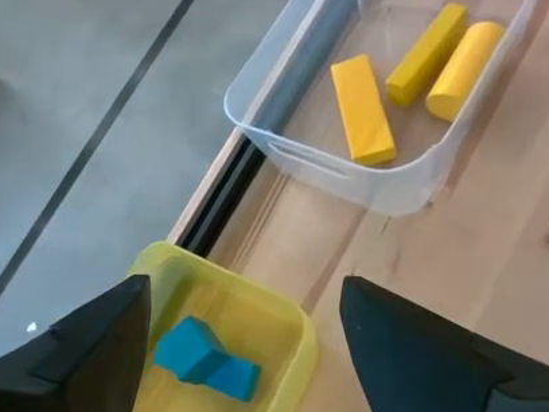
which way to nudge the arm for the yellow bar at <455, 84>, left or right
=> right
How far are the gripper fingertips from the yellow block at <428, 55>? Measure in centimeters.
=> approximately 27.1 cm
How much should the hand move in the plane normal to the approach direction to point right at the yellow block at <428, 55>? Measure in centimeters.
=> right 13.8 cm; up 6.1 cm
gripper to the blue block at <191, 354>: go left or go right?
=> left
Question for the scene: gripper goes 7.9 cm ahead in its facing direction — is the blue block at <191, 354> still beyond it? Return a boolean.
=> true
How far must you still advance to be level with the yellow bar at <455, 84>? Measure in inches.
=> approximately 7.7 in
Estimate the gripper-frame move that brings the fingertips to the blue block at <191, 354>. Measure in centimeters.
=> left 2.5 cm; down 11.5 cm; forward 13.0 cm
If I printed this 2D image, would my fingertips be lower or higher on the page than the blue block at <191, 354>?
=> higher
